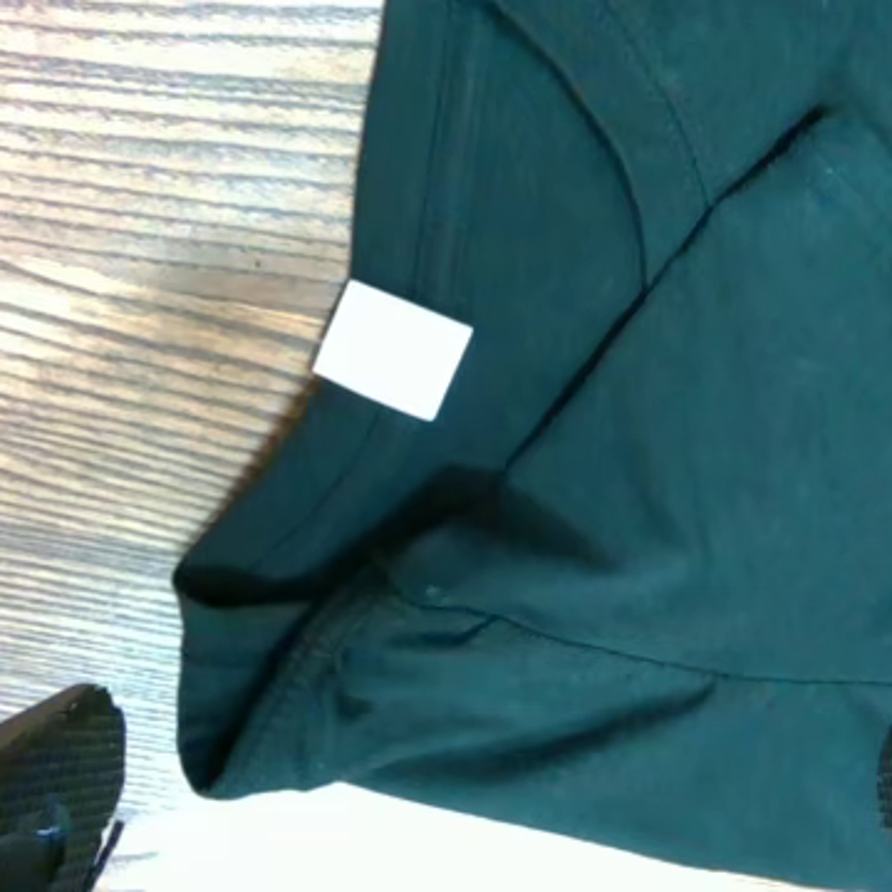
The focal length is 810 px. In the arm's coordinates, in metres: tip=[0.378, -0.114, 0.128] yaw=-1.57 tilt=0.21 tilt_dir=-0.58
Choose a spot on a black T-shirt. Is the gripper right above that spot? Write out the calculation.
Black T-shirt: pixel (848, 467)
Spot straight below the gripper: (450, 437)
Error right in the image ≈ 0.116 m
Error up in the image ≈ -0.011 m
Image right, in the arm's axes = (cos(yaw), sin(yaw)) = (cos(-1.57), sin(-1.57)) = (0.001, -1.000)
Image up, in the arm's axes = (-sin(yaw), cos(yaw)) = (1.000, 0.001)
Move = error right * image right + error up * image up = 0.116 * (0.001, -1.000) + (-0.011) * (1.000, 0.001) = (-0.011, -0.116) m
New position = tip + move = (0.378, -0.114) + (-0.011, -0.116) = (0.367, -0.230) m
Length of the move = sqrt((-0.011)^2 + (-0.116)^2) = 0.117 m
Lined up (within 0.02 m)? 0.117 >= 0.02, so no
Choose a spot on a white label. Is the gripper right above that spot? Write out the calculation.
White label: pixel (392, 348)
Spot straight below the gripper: (450, 437)
Error right in the image ≈ -0.015 m
Error up in the image ≈ 0.025 m
Image right, in the arm's axes = (cos(yaw), sin(yaw)) = (cos(-1.57), sin(-1.57)) = (0.001, -1.000)
Image up, in the arm's axes = (-sin(yaw), cos(yaw)) = (1.000, 0.001)
Move = error right * image right + error up * image up = -0.015 * (0.001, -1.000) + 0.025 * (1.000, 0.001) = (0.025, 0.015) m
New position = tip + move = (0.378, -0.114) + (0.025, 0.015) = (0.403, -0.099) m
Length of the move = sqrt(0.025^2 + 0.015^2) = 0.029 m
Lined up (within 0.02 m)? 0.029 >= 0.02, so no
